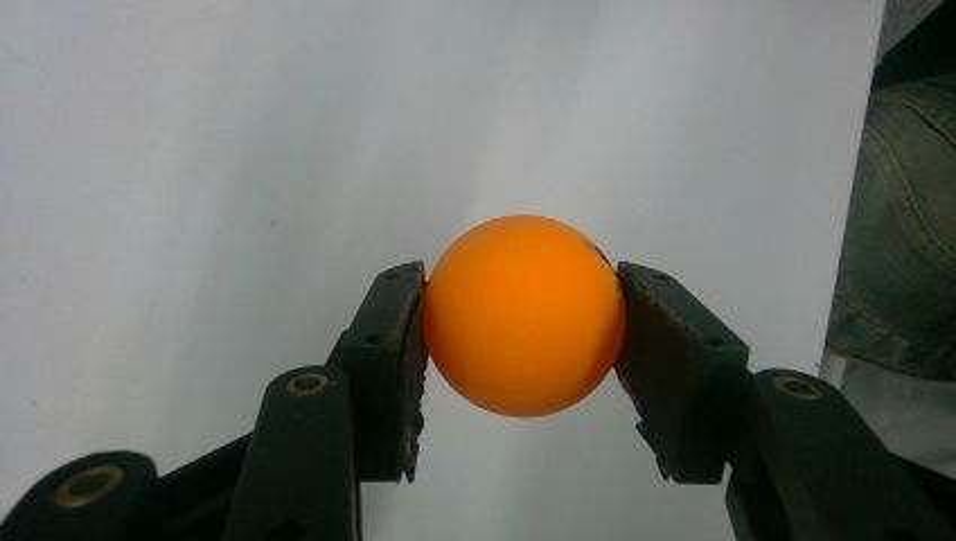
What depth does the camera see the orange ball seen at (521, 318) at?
7.6 cm

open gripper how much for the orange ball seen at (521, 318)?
3.4 cm

